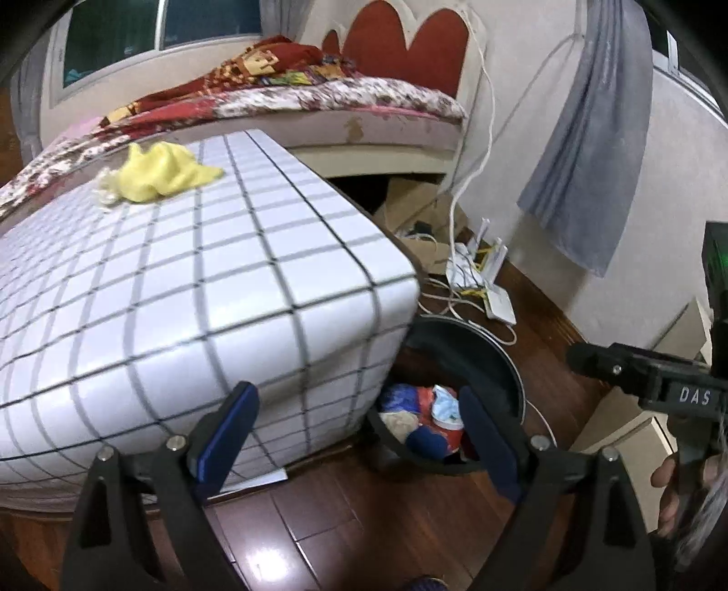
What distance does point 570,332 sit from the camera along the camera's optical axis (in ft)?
2.263

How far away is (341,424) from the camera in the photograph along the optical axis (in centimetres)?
26.8

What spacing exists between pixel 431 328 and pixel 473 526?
0.407 m

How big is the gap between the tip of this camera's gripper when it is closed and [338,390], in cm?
8.0

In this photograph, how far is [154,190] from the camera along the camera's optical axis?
0.679ft

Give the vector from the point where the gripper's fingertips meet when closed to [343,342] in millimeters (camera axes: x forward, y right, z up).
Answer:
(26, -7, 16)

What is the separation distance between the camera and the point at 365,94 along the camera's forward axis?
0.594 m

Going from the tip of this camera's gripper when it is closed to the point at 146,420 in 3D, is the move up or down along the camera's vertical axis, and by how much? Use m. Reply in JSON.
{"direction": "down", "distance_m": 0.025}

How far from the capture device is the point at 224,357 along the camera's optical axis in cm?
12.2

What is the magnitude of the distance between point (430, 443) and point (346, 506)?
203 mm

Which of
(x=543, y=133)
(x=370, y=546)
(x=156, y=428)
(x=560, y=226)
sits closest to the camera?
(x=156, y=428)

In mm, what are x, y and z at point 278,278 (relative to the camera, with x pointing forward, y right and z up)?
(147, -42, 17)

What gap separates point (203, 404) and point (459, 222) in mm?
848

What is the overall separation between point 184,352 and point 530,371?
0.789m

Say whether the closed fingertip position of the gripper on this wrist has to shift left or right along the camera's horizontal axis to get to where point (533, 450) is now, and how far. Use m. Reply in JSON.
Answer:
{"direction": "right", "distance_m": 0.054}

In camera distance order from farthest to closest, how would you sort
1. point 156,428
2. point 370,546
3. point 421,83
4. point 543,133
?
point 421,83 > point 543,133 > point 370,546 > point 156,428

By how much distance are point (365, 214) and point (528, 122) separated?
833mm

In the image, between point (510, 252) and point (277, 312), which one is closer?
point (277, 312)

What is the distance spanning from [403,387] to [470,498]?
0.281m

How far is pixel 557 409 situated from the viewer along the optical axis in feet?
1.854

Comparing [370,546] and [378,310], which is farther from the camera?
[370,546]

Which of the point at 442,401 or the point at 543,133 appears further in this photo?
the point at 543,133

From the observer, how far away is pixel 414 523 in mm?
389

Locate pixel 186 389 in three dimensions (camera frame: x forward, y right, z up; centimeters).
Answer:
(11.6, -8.4, -4.0)

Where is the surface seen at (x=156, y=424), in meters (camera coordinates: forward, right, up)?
(0.114, -0.109, -0.063)

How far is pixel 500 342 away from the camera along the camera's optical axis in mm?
706

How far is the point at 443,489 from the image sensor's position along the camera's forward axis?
0.436 m
